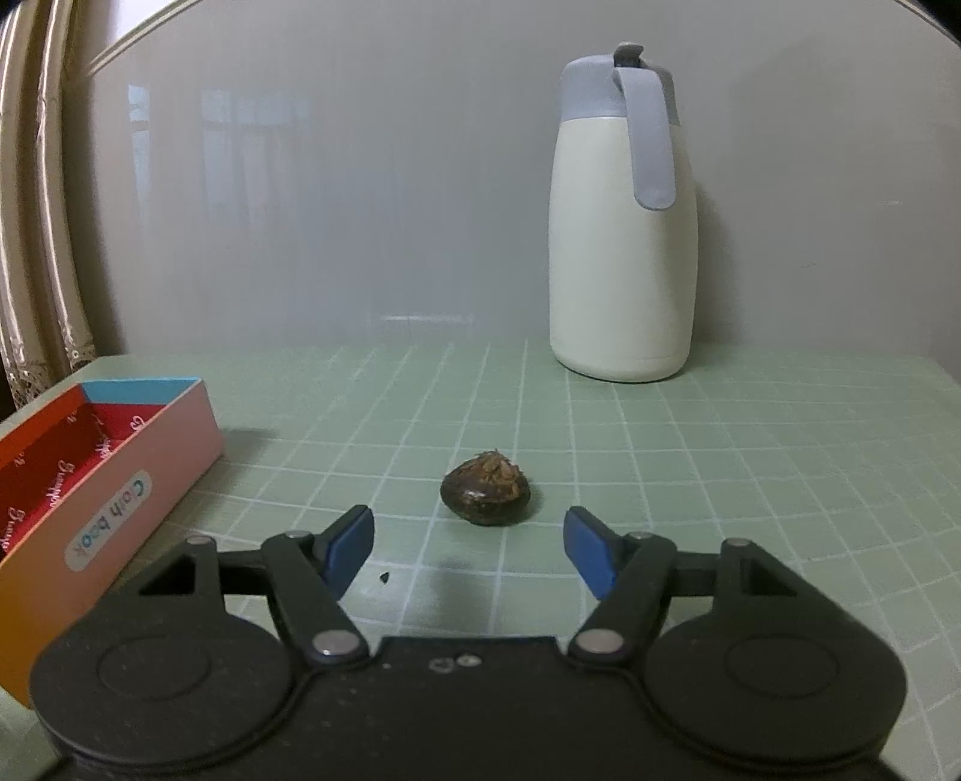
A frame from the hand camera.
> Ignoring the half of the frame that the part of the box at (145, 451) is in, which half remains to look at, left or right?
right
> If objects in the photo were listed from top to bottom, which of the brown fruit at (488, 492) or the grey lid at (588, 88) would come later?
the brown fruit
